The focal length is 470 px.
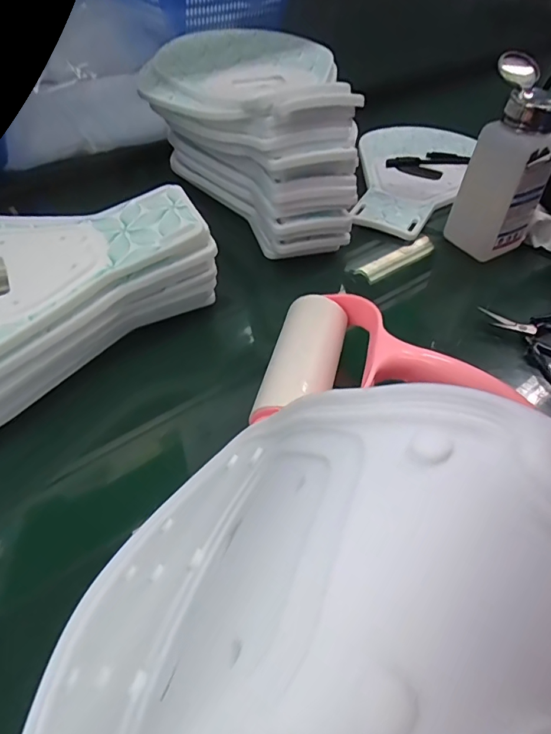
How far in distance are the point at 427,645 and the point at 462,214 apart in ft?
1.387

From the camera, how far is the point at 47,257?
0.310m

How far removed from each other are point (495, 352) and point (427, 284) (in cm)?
11.8

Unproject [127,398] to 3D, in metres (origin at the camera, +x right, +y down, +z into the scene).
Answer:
(-0.125, 0.027, 0.394)

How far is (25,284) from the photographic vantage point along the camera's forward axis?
11.51 inches

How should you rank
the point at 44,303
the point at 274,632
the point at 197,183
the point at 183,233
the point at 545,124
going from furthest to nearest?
the point at 197,183 > the point at 545,124 > the point at 183,233 > the point at 44,303 > the point at 274,632

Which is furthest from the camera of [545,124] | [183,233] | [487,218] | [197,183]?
[197,183]

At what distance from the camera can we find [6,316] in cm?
26.9

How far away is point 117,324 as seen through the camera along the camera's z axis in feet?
1.075

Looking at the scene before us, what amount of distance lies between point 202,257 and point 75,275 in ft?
0.273

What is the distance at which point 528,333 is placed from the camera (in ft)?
1.173

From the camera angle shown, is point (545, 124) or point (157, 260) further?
point (545, 124)

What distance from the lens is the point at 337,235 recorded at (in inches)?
16.10

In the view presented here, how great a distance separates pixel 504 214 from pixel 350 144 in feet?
0.472

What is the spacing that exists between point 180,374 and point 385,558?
364 millimetres

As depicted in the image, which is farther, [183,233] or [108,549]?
[108,549]

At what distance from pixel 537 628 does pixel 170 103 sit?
45.9 centimetres

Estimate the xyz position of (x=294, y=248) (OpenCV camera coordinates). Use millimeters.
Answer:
(17, -103, 407)

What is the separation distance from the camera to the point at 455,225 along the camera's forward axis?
43.1cm

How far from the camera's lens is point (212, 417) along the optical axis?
39.03 inches

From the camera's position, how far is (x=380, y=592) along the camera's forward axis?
0.235ft

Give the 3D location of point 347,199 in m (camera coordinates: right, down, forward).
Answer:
(0.058, -0.136, 0.379)
